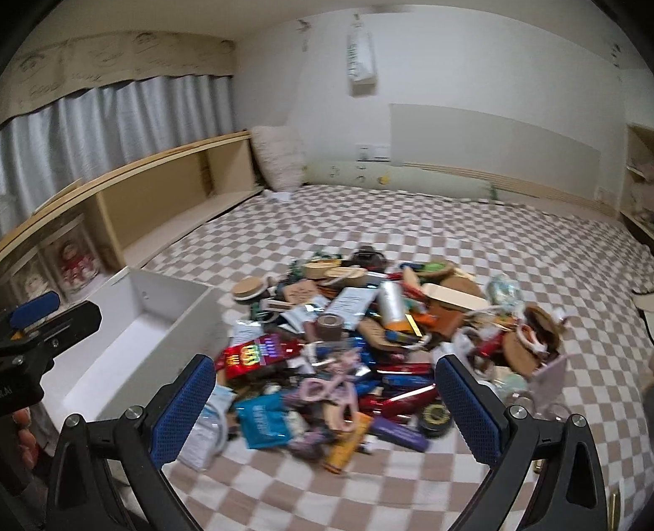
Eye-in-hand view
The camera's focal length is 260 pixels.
Tell me the distance from the viewpoint to pixel <126, 181>. Give it in inches.
That's 28.3 inches.
Is pixel <444, 131> located more distant from the camera compared to pixel <268, 359>? Return a boolean.
true
Camera-wise, pixel <221, 369> or pixel <206, 487>, which is closer?
Pixel <206, 487> is nearer the lens.
Say the depth of pixel <421, 253>. Give it in inches.
Close to 24.4 inches.
Could you estimate how far pixel <340, 417> is from the camera in inches?
Estimated at 9.8 inches.
